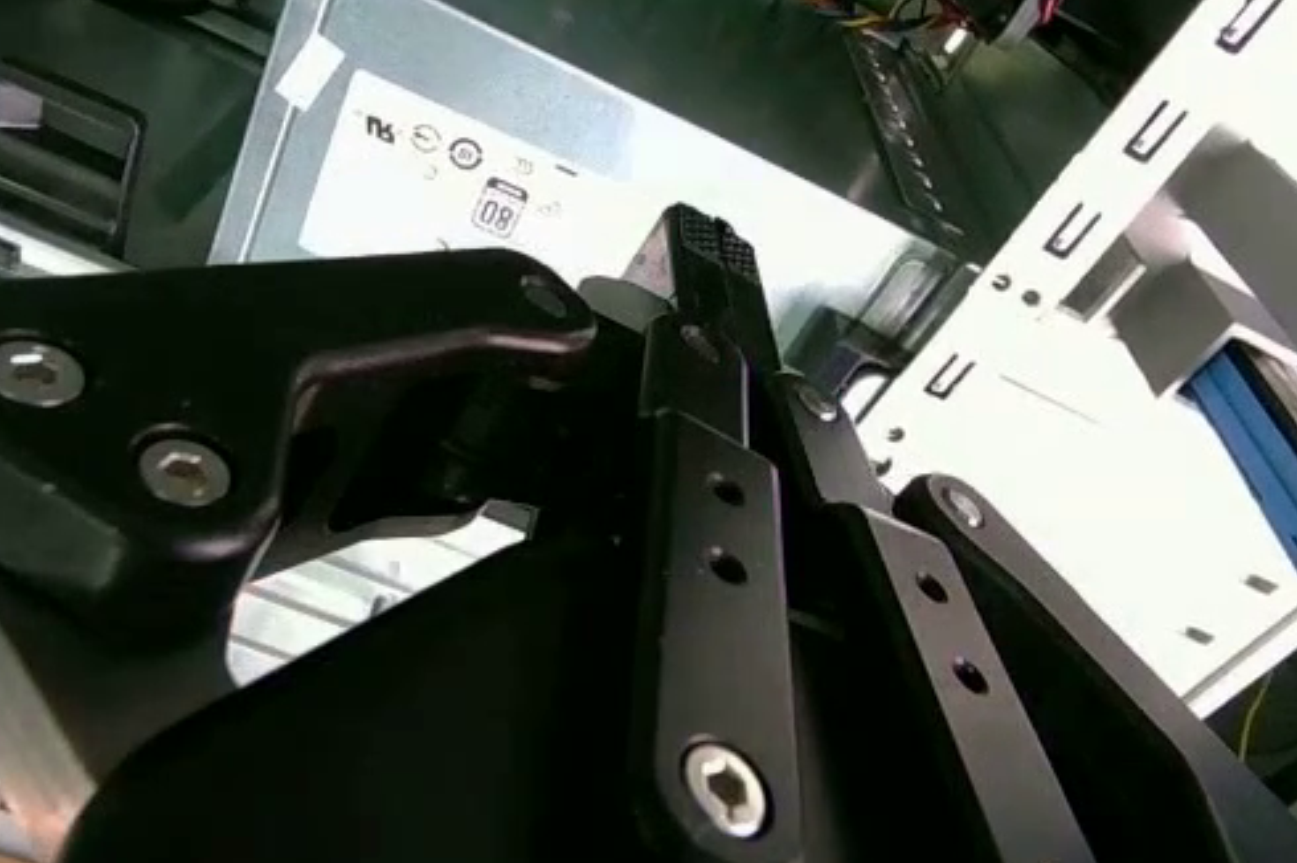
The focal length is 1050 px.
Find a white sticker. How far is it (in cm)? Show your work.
Pixel: (321, 56)
Opposite edges: (290, 101), (330, 41)
Apparent size = √((330 - 290)² + (101 - 41)²) = 72 px
Actual size ≈ 1.4 cm
Depth = focal length × actual size / apparent size = 1050 × 1.4 / 72 = 20.4 cm
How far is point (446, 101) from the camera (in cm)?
20.0
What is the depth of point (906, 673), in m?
0.083
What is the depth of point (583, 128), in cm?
20.2
